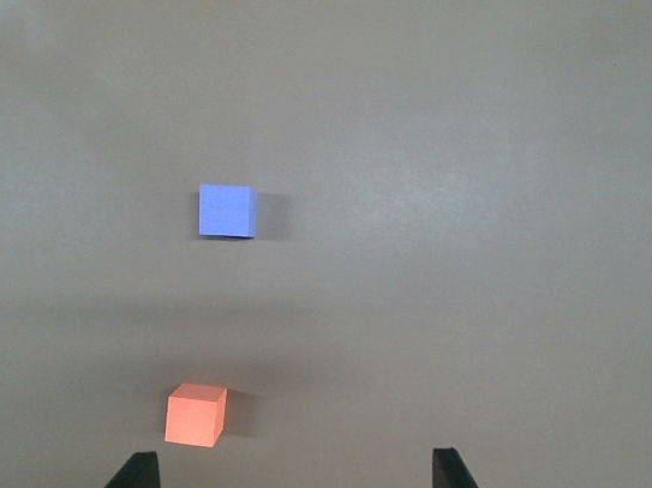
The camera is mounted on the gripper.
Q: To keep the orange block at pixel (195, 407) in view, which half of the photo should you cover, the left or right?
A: right
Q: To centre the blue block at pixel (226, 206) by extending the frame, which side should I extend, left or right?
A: left
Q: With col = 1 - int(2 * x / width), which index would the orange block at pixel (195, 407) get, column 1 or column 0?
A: column 1
